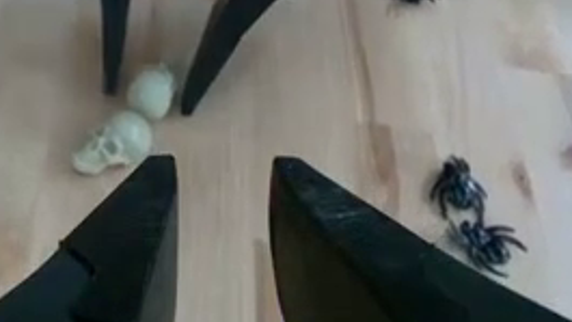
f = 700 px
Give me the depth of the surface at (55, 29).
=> 31.2 cm
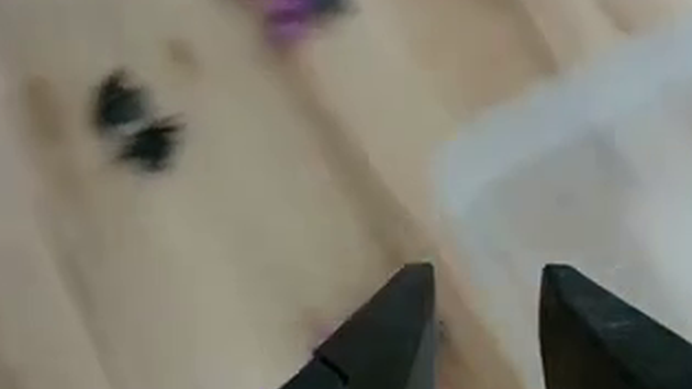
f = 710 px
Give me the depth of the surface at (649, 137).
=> 30.2 cm
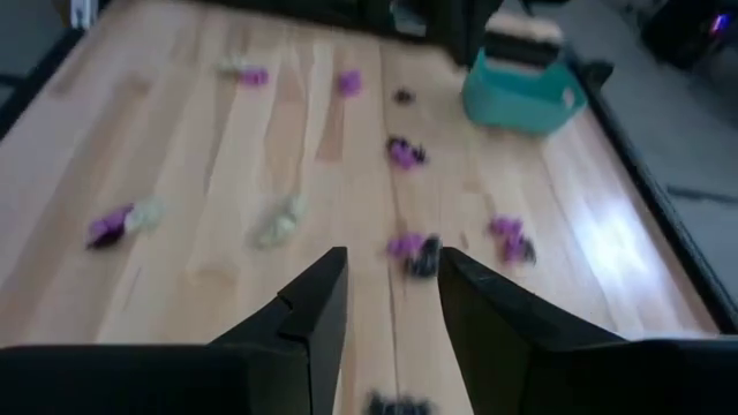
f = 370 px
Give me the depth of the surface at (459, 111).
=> 52.1 cm
